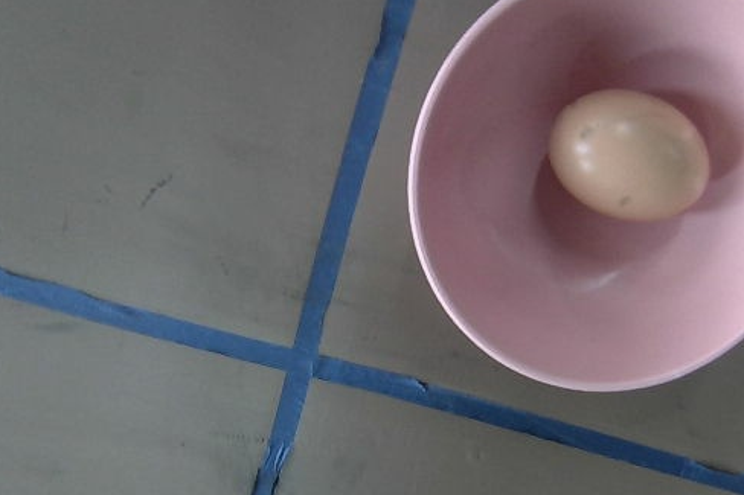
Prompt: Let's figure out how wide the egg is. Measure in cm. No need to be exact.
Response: 5

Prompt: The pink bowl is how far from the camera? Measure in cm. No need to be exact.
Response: 27

